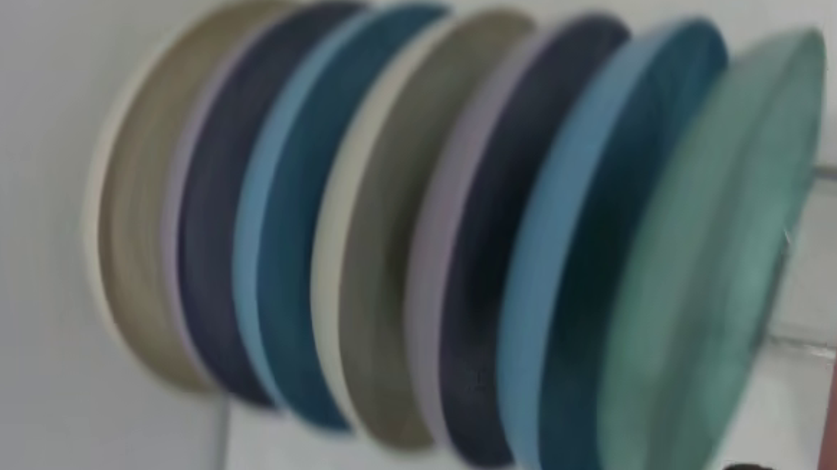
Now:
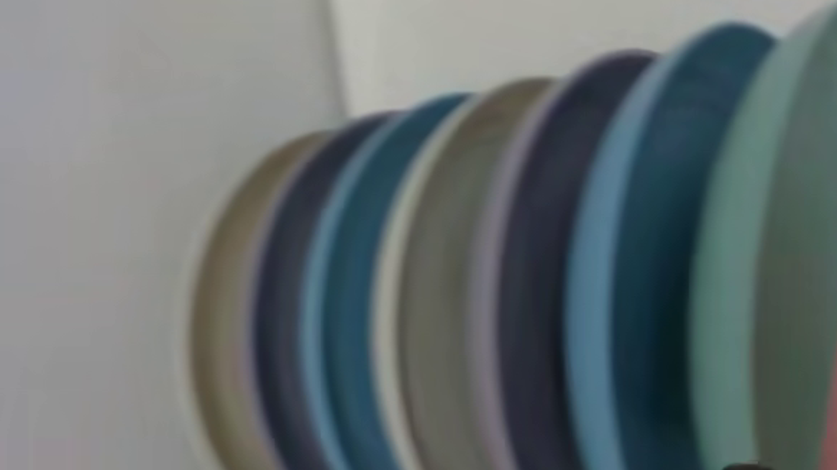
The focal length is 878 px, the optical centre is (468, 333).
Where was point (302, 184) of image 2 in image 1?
[271, 47]
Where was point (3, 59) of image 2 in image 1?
out of view
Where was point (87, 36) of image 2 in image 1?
out of view
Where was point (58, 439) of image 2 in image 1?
out of view
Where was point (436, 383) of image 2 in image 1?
[378, 271]
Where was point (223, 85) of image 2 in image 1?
out of view
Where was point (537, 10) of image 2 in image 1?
out of view
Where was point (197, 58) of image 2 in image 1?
out of view
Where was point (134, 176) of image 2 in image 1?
out of view
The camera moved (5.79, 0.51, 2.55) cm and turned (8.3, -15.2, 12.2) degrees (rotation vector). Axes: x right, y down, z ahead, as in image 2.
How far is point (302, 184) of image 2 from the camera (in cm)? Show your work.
Match in image 1: (271, 47)
Lens distortion: small
Without the rotation = (271, 47) rotated by (-8.3, 15.2, -12.2) degrees = (469, 209)
Parallax in x = 469 − 302 = 167 px
Pixels from centre = 469 − 468 = 1 px
Depth = (focal length × move right − pixels from centre × move ahead) ÷ parallax = (878 × 5.79 − 1 × 2.55) ÷ 167 = (5083.62 − 2.55) ÷ 167 = 5081.07 ÷ 167 = 30.4 cm
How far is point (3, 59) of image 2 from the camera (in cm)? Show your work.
Match in image 1: out of view, so can't triangulate
Depth by eye ≈ 38.3 cm
